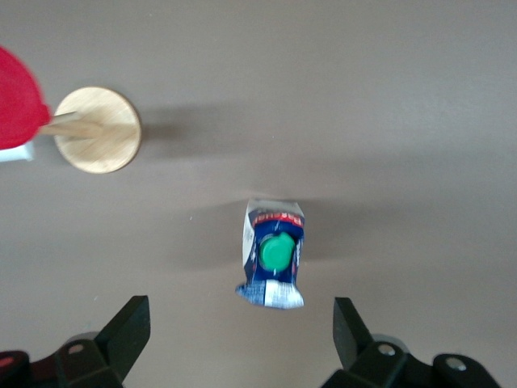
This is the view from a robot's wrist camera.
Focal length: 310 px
A gripper closing on the green cap at x=277, y=248 needs an opening of about 3.1 centimeters.
The range from the camera to the green cap at x=277, y=248 is 29.9 centimeters.
